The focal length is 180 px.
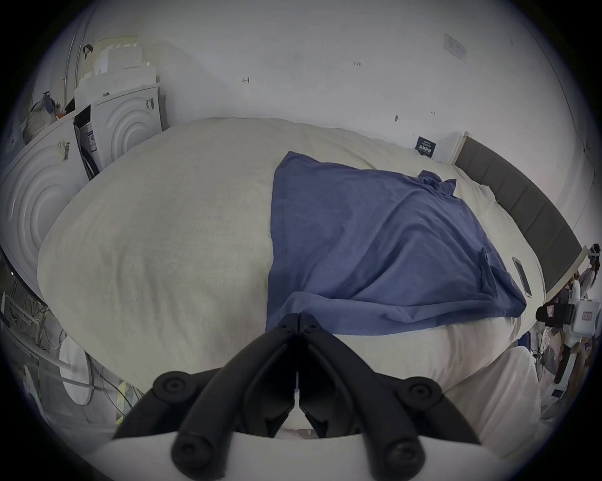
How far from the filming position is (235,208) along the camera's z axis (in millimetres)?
282

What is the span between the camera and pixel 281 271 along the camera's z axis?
21.0cm

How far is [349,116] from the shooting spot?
35.91 inches

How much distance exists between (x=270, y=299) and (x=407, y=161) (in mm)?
808

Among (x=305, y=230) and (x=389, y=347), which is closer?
(x=389, y=347)

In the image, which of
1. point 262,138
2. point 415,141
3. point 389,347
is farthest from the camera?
point 415,141

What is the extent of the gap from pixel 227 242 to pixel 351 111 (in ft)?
3.68

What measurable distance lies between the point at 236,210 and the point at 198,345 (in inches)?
8.17

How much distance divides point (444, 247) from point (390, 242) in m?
0.14

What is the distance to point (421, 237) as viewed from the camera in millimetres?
284

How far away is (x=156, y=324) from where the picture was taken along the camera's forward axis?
0.14m

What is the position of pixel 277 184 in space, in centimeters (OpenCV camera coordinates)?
(-4.6, -11.2, 33.8)

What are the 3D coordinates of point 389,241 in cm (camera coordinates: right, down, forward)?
(14.3, 0.1, 26.5)

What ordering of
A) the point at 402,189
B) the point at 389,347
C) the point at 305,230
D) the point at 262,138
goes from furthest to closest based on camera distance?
the point at 262,138, the point at 402,189, the point at 305,230, the point at 389,347

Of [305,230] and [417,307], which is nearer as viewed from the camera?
[417,307]

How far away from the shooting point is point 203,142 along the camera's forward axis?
0.50m

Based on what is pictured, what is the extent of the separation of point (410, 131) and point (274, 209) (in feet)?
4.13

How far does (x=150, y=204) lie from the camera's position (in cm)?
26.4

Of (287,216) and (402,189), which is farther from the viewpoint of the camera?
(402,189)

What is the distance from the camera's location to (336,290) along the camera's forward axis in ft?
0.66

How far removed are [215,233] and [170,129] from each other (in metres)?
0.98

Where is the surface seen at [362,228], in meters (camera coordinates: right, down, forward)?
(0.097, -0.021, 0.274)

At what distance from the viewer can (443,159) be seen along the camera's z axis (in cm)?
102.7
